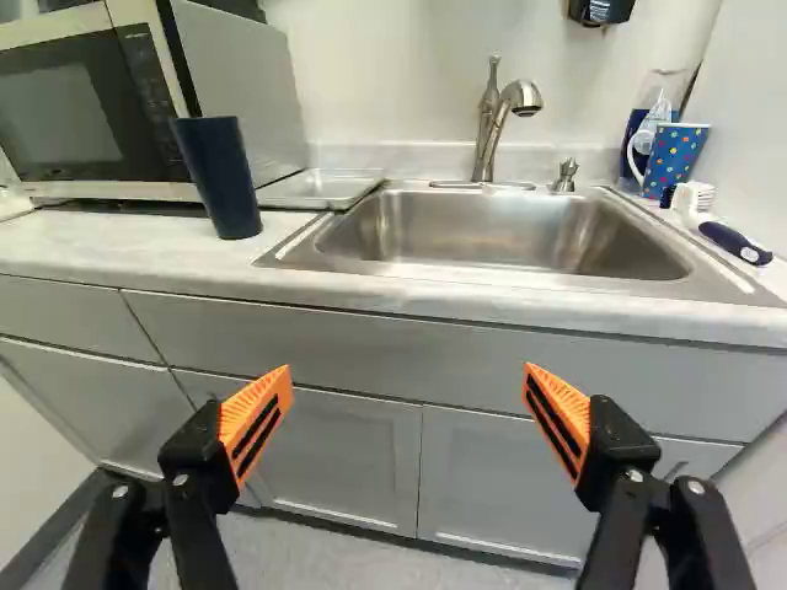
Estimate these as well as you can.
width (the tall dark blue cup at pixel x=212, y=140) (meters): 0.08
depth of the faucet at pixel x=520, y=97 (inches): 19
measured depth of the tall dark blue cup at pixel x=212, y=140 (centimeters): 40
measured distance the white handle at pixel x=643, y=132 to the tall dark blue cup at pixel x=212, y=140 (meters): 0.83
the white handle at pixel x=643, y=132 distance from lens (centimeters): 63
